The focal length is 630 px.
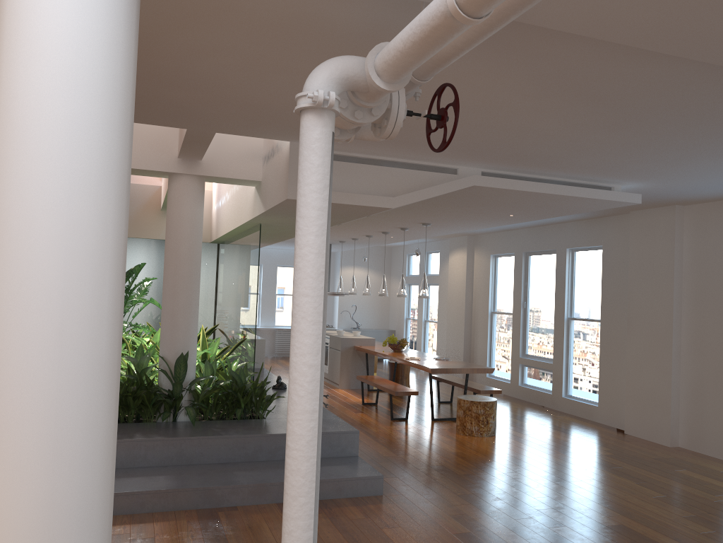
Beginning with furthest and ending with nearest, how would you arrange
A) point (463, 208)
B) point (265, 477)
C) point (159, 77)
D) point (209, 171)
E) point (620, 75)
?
1. point (463, 208)
2. point (209, 171)
3. point (265, 477)
4. point (159, 77)
5. point (620, 75)

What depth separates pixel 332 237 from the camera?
10.9 meters

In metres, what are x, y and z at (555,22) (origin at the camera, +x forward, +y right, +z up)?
(2.38, 0.74, 0.94)

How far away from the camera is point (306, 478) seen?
5.98ft

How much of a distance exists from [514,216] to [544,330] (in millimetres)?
2945

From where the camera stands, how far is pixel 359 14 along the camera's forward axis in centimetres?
256

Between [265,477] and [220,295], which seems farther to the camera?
[220,295]

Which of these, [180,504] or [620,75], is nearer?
[620,75]

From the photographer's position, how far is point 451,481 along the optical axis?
535 cm

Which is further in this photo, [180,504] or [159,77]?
[180,504]

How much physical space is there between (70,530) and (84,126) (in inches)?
37.6

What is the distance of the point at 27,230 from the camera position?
4.74 ft

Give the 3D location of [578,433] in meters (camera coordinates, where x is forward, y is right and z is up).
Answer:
(7.52, 2.61, -1.94)

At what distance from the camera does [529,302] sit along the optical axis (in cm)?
994

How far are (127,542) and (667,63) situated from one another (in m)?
3.98

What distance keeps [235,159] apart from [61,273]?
4454mm

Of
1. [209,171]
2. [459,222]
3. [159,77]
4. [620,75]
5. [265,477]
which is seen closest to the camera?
[620,75]

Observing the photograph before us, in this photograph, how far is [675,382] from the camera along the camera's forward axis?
7006 millimetres

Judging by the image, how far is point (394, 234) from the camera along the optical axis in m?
9.96

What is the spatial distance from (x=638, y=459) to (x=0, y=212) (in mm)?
6458

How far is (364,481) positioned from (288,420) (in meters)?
3.23

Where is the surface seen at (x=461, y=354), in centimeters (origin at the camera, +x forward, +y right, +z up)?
(1150, 183, -152)

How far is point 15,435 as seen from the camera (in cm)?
143
